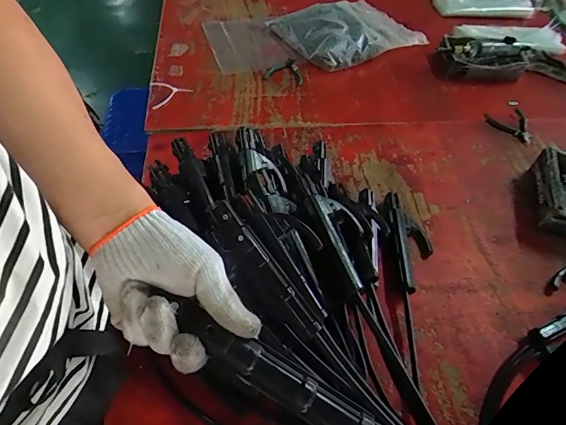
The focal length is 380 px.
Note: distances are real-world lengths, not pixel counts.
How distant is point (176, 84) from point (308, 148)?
14.93 inches

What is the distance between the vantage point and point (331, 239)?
54.2cm

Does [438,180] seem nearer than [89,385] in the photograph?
No

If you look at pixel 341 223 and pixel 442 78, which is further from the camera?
pixel 442 78

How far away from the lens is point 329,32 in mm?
994

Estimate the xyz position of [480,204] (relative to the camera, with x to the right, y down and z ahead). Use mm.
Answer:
(379, -14, 732)

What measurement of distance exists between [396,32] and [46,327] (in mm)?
1130

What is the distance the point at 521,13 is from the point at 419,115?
64.8cm

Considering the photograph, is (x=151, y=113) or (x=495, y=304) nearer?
(x=495, y=304)

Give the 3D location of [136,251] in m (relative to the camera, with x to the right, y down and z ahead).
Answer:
(-0.114, 0.030, 0.297)

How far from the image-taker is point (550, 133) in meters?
0.901

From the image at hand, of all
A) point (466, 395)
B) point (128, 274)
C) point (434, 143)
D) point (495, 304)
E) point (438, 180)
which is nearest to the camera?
point (128, 274)

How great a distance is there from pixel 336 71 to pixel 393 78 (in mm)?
146

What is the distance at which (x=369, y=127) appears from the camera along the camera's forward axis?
0.866 m

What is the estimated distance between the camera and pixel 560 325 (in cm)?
55.4

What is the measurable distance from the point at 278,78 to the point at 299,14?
262mm

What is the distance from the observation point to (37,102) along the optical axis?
30.0 cm

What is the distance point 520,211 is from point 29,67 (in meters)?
0.773

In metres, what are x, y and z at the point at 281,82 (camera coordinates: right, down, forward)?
(-0.004, -0.327, 0.959)

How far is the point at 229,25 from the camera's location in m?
1.110

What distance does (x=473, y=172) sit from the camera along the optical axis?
79.8 cm

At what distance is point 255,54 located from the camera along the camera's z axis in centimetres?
103.0

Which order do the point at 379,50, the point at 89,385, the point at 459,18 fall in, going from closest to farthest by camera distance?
the point at 89,385
the point at 379,50
the point at 459,18
